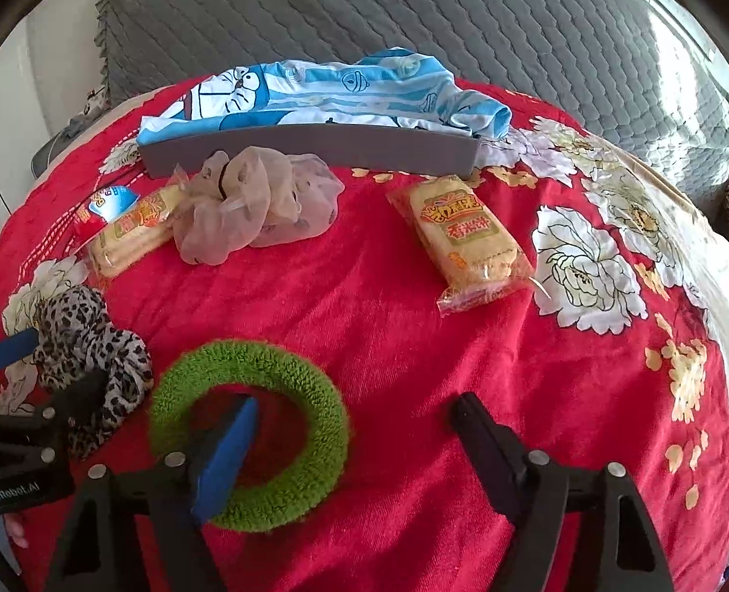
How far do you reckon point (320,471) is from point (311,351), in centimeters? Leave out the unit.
5.4

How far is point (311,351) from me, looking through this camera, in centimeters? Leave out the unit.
12.5

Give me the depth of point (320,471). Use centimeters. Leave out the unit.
8.3

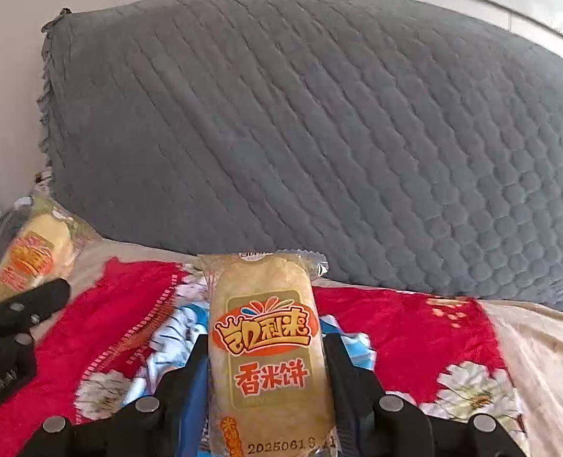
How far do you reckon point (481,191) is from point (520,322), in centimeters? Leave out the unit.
29.3

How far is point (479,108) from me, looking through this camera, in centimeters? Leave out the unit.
50.3

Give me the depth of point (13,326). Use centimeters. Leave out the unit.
8.9

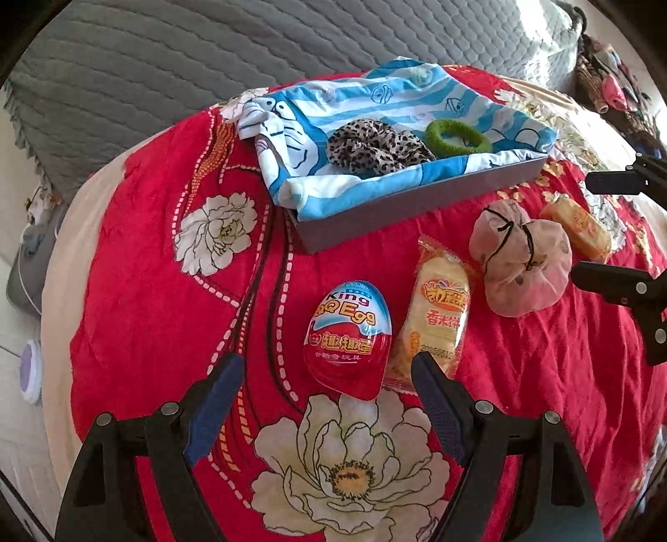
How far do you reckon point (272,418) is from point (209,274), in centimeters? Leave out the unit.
11.9

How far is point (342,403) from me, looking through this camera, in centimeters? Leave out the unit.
15.0

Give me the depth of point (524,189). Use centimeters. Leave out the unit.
20.9

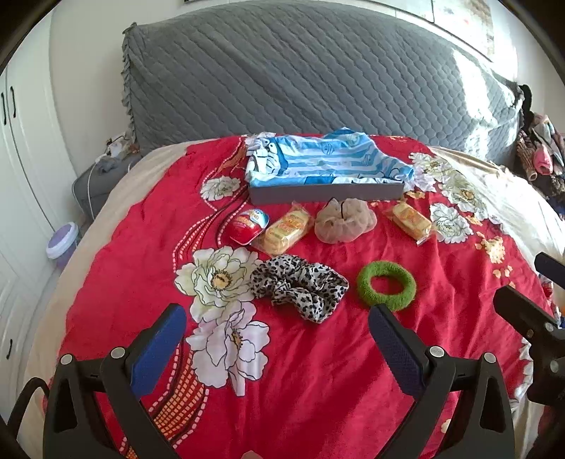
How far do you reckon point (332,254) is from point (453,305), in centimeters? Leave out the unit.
19.1

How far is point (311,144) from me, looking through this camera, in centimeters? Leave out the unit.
51.5

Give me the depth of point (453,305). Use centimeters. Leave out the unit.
20.9

